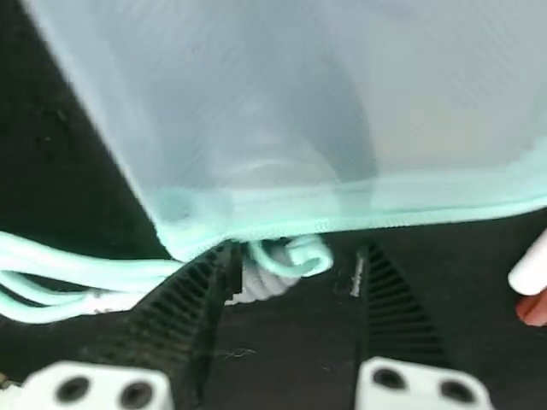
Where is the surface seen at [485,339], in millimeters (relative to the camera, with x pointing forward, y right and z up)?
(181, 101, -65)

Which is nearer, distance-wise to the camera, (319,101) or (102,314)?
(319,101)

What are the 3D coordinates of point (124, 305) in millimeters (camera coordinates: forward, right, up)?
(151, -56, -41)

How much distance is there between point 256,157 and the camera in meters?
0.117

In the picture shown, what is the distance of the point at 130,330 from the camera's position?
91 mm

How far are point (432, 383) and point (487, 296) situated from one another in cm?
10.2

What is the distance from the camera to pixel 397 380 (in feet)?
0.256

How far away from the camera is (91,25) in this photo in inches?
3.62

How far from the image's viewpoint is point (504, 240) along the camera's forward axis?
0.450 ft

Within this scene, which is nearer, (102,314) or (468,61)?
(468,61)

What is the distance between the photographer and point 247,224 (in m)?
0.126

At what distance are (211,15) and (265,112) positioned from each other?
0.091 ft

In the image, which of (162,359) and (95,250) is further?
(95,250)

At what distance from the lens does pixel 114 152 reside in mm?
115

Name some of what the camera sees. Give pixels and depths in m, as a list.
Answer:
- pouch [300,111]: 0.107 m

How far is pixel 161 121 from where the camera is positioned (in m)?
0.109

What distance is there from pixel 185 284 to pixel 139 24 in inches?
2.64

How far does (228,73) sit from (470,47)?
2.36 inches
